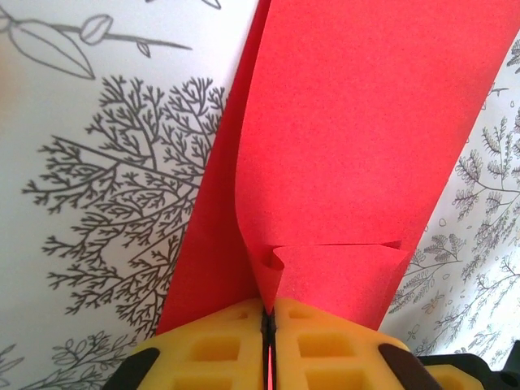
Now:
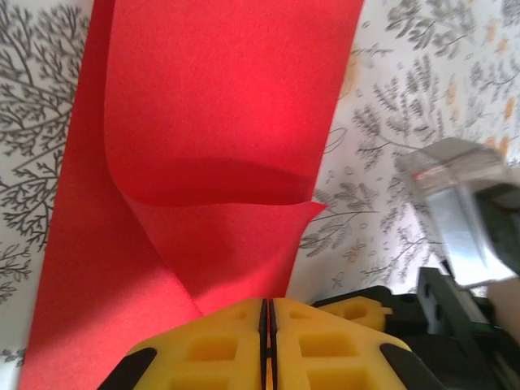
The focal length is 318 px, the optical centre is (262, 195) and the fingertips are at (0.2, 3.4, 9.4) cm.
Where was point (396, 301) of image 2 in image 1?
[498, 381]
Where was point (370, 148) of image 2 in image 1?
[466, 196]
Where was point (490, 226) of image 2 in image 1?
out of view
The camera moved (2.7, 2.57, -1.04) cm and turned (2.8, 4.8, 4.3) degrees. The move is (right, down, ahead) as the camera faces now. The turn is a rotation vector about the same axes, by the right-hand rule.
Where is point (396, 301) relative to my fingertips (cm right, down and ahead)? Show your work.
In image 1: (498, 381)
Lens distortion: small
With the camera's turn undone = (498, 381) rotated by (-2.8, -4.8, -4.3) degrees = (478, 374)
Disparity in x = 478 - 396 = 82 px
Pixels from centre = 478 - 262 = 216 px
Depth = (focal length * move right - pixels from centre * move ahead) / disparity = (318 * 2.7 - 216 * (-1.04)) / 82 = (858.6 - (-224.64)) / 82 = 1083.24 / 82 = 13.2 cm
Right of the camera = (x - centre x) * depth / focal length = (396 - 262) * 13.2 / 318 = 5.6 cm
Down from the camera = (y - centre y) * depth / focal length = (301 - 195) * 13.2 / 318 = 4.4 cm
From the fingertips = (right, down, depth) - fingertips = (5.6, 4.4, 13.2) - (0.2, 3.4, 9.4) = (5.4, 1.0, 3.8) cm
Between the fingers? no
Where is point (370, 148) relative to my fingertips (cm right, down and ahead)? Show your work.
In image 1: (466, 196)
Lens distortion: small
With the camera's turn undone = (466, 196) rotated by (-2.8, -4.8, -4.3) degrees = (430, 198)
Disparity in x = 430 - 370 = 60 px
Pixels from centre = 430 - 262 = 168 px
Depth = (focal length * move right - pixels from centre * move ahead) / disparity = (318 * 2.7 - 168 * (-1.04)) / 60 = (858.6 - (-174.72)) / 60 = 1033.32 / 60 = 17.2 cm
Right of the camera = (x - centre x) * depth / focal length = (370 - 262) * 17.2 / 318 = 5.8 cm
Down from the camera = (y - centre y) * depth / focal length = (148 - 195) * 17.2 / 318 = -2.5 cm
From the fingertips = (right, down, depth) - fingertips = (5.8, -2.5, 17.2) - (0.2, 3.4, 9.4) = (5.6, -5.9, 7.8) cm
Between the fingers? no
